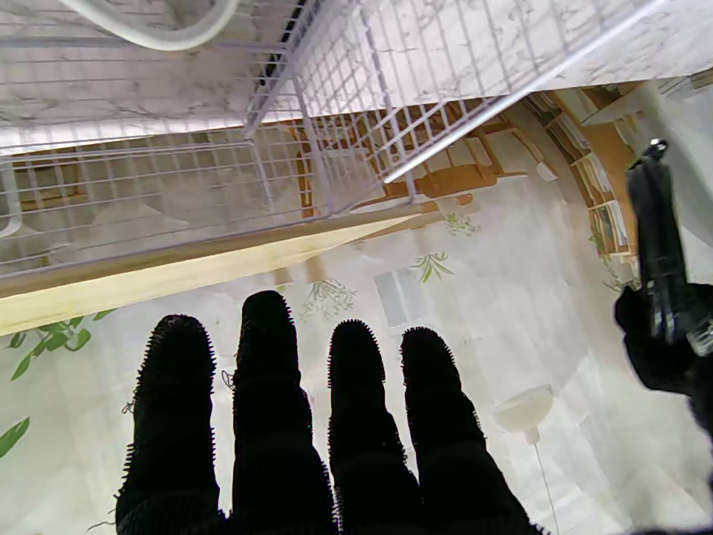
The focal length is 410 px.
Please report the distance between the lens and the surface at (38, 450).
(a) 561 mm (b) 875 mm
(a) 561 mm

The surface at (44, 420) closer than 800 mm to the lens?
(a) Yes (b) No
(a) Yes

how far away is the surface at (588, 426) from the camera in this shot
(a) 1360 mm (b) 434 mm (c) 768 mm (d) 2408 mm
(c) 768 mm

